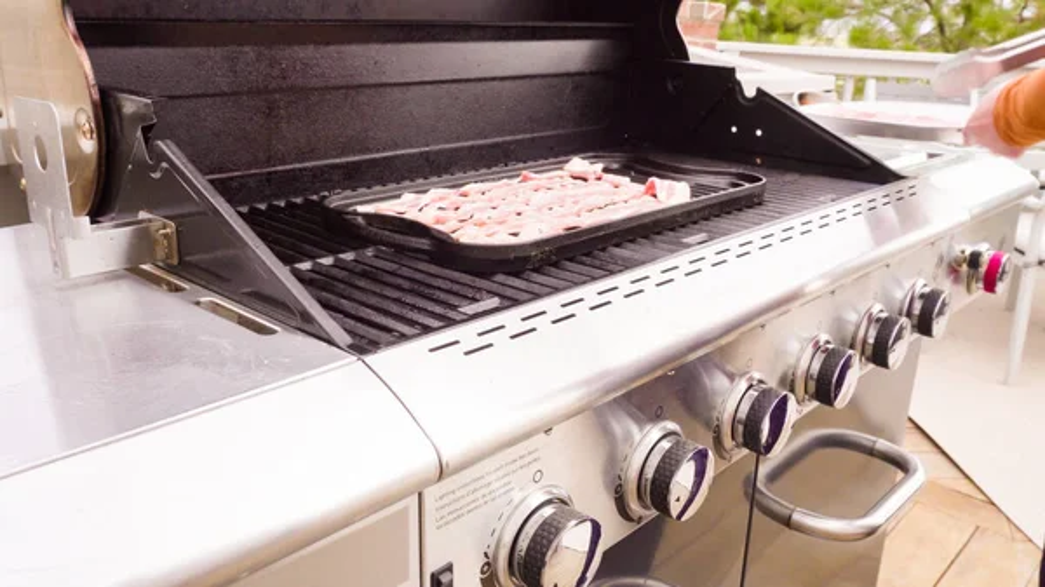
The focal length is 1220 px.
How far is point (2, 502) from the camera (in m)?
0.70
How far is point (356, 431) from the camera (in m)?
0.78
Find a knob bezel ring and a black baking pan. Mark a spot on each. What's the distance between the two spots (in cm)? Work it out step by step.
Knob bezel ring: pixel (638, 467), depth ≈ 94.4 cm
Black baking pan: pixel (554, 246), depth ≈ 105.2 cm
Offset in the image plane ≈ 18.6 cm
Depth offset = 105.2 - 94.4 = 10.8 cm
Total distance = sqrt(offset in the image plane^2 + depth offset^2) = sqrt(18.6^2 + 10.8^2) = 21.5 cm
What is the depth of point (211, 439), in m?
0.76
